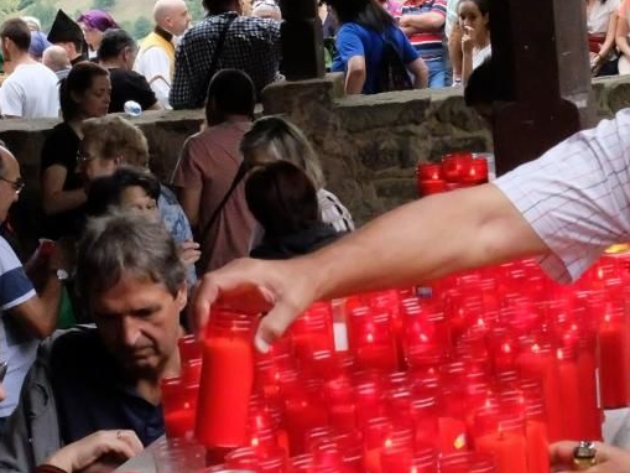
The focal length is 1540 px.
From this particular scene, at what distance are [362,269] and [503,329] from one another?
63 cm

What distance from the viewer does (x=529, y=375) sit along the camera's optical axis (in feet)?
9.78

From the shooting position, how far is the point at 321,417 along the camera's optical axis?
2928 mm

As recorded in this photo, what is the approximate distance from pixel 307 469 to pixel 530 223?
686mm

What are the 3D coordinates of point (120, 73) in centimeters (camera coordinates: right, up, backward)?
(-137, 115, -1096)

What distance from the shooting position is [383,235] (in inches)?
108

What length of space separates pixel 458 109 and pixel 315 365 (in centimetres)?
613

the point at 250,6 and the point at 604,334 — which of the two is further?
the point at 250,6

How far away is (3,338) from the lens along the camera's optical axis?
5.46 metres

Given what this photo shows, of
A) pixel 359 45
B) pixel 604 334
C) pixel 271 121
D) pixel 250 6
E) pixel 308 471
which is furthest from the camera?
pixel 250 6

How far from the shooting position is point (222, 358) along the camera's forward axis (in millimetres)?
2476

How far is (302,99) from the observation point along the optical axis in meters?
9.48

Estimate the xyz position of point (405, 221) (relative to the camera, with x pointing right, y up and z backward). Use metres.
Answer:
(0.16, 0.03, -2.79)

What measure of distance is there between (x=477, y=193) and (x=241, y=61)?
7.10 metres

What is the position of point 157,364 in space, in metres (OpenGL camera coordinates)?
(-0.38, -0.31, -3.77)

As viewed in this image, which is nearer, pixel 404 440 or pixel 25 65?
pixel 404 440

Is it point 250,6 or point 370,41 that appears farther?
point 250,6

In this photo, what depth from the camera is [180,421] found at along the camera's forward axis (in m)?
3.09

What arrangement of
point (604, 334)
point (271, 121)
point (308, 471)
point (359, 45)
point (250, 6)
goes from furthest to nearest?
point (250, 6) > point (359, 45) > point (271, 121) > point (604, 334) > point (308, 471)

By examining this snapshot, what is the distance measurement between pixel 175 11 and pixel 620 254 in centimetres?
836

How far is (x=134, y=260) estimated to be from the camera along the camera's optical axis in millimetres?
3760

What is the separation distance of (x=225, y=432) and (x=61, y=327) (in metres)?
3.48

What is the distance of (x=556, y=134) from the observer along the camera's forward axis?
542 centimetres
